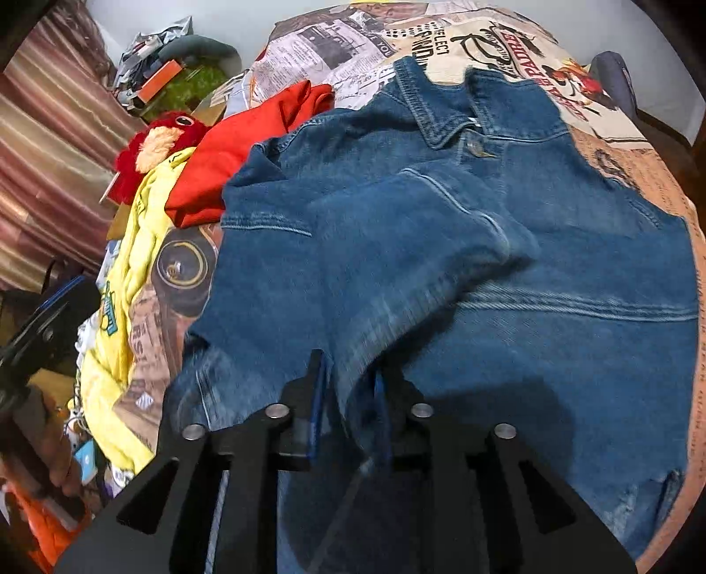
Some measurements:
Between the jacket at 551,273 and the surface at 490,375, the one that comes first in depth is the surface at 490,375.
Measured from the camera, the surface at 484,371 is 119 mm away.
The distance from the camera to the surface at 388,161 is 213 mm.
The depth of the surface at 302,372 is 143 mm.
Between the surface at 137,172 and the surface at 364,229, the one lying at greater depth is the surface at 137,172.
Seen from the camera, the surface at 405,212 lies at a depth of 138 mm.
